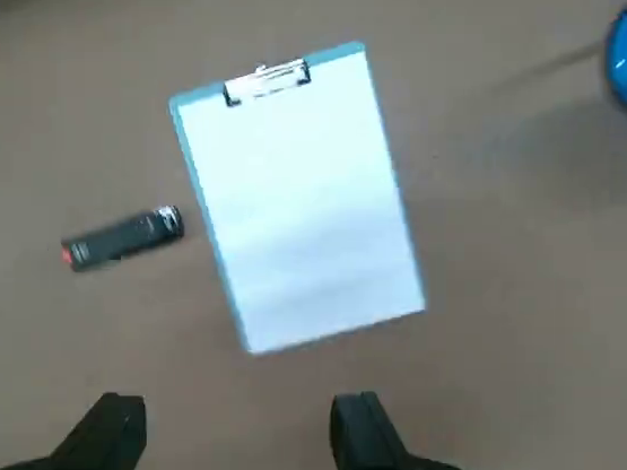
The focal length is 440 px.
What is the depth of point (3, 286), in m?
0.526
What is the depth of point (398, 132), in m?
0.481
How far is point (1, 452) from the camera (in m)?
0.562
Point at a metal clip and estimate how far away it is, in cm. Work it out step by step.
Position in the image: (271, 79)
Edges: (224, 93), (307, 67)
Span in the image = sqrt((307 - 224)**2 + (93 - 67)**2) = 87 px
True span ~ 9.4 cm
Depth = focal length * true span / span in the image = 440 * 9.4 / 87 = 47.5 cm
